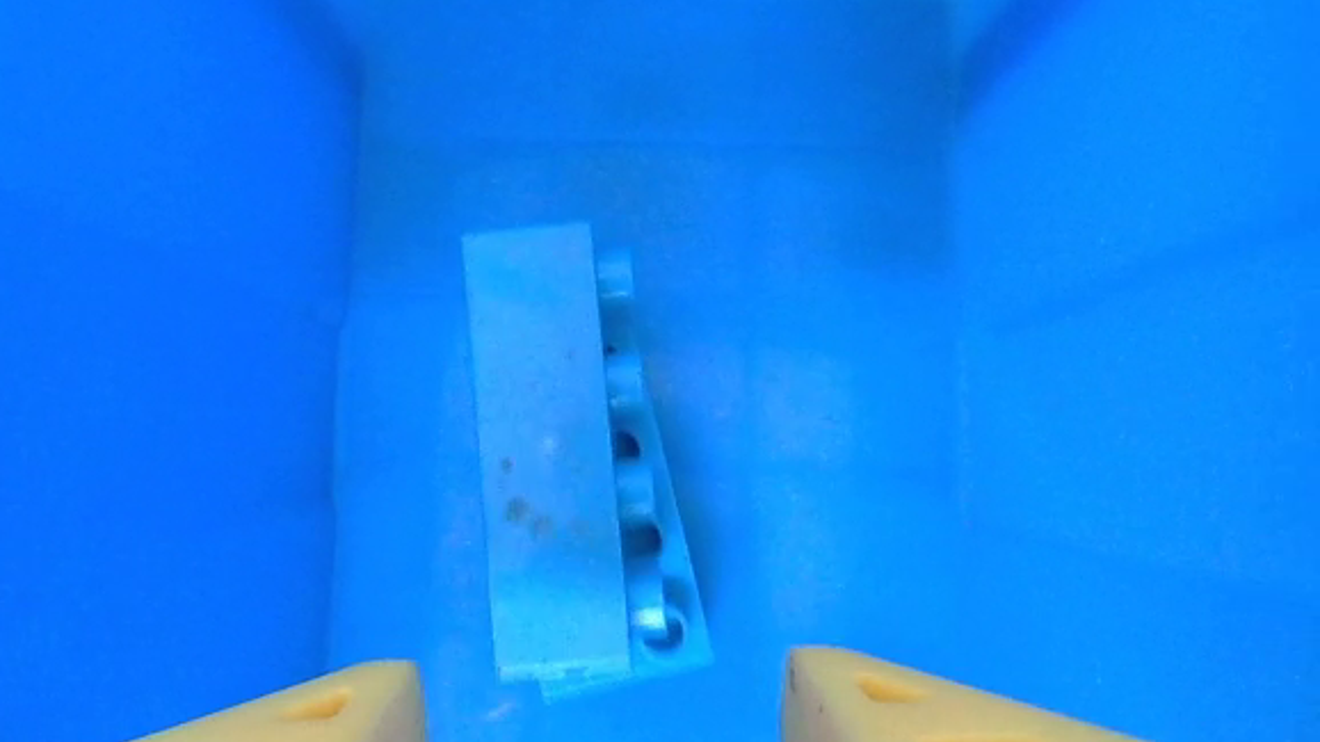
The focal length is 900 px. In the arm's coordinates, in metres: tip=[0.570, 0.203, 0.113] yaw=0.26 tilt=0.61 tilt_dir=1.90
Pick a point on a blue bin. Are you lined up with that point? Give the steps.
Blue bin: at (932, 94)
Going straight down, the gripper lands at: (614, 640)
Error right in the image: about 0.068 m
Error up in the image: about 0.102 m
Image right, in the arm's axes = (cos(yaw), sin(yaw)) = (cos(0.26), sin(0.26)) = (0.966, 0.257)
Image up, in the arm's axes = (-sin(yaw), cos(yaw)) = (-0.257, 0.966)
Move = error right * image right + error up * image up = 0.068 * (0.966, 0.257) + 0.102 * (-0.257, 0.966) = (0.039, 0.116) m
Target = tip + move = (0.570, 0.203) + (0.039, 0.116) = (0.609, 0.319) m
Distance to move = sqrt(0.039^2 + 0.116^2) = 0.122 m
Lined up (within 0.02 m)? 0.122 >= 0.02, so no
